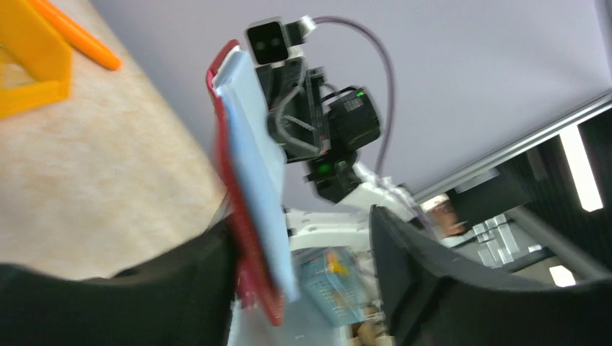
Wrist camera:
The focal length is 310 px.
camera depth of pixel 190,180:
63.3 centimeters
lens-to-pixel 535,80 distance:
74.1 centimeters
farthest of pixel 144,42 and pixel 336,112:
pixel 144,42
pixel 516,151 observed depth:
80.0 centimeters
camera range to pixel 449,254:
9.5 centimeters
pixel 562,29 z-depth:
69.5 centimeters
